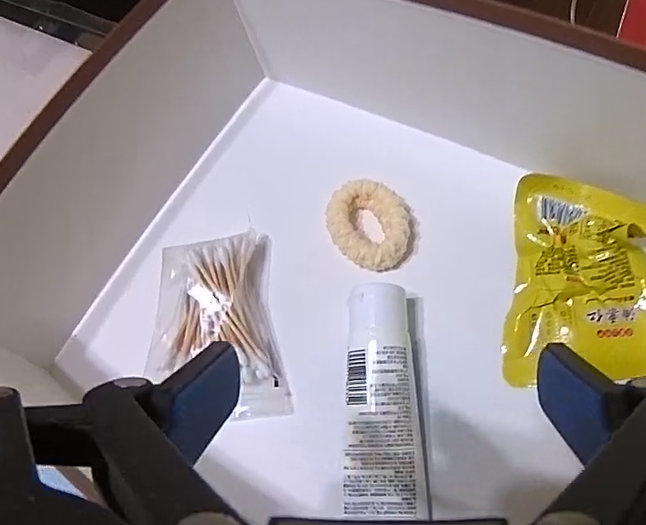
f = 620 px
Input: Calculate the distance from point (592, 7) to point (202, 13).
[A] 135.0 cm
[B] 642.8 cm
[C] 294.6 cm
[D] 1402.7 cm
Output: A
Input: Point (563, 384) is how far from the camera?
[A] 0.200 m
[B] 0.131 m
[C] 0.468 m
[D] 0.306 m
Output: B
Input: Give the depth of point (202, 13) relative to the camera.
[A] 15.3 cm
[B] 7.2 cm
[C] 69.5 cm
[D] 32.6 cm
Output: D
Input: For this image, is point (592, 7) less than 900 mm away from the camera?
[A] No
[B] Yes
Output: A
